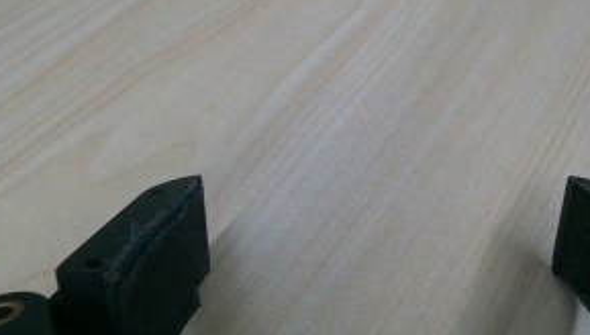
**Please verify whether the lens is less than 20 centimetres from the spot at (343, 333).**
Yes.

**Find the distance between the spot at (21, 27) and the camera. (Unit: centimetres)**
Roughly 14.9 centimetres.

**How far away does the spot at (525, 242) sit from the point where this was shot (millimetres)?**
Roughly 100 millimetres.

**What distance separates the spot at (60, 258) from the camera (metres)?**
Roughly 0.109 metres.

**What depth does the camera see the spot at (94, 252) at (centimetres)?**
Roughly 6.6 centimetres.

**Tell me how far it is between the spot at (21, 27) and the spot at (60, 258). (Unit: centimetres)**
Roughly 8.2 centimetres.

